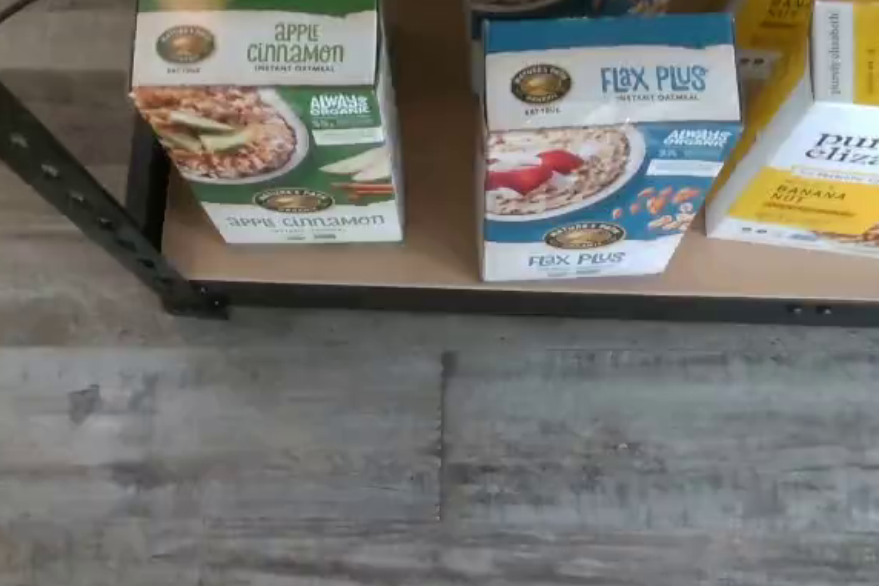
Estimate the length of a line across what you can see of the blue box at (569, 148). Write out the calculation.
Real size ≈ 12.6 cm
Edge pixels: (479, 152), (734, 142)
Size in the image = √((734 − 479)² + (152 − 142)²) = 255 px
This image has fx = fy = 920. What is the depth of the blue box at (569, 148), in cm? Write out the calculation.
Depth = focal length × real size / size in the image = 920 × 12.6 / 255 = 45.5 cm
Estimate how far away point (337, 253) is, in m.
0.655
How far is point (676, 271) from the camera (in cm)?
64.7
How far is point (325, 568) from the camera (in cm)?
69.2
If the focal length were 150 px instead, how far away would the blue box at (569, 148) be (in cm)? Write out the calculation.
Depth = focal length × real size / size in the image = 150 × 12.6 / 255 = 7.4 cm
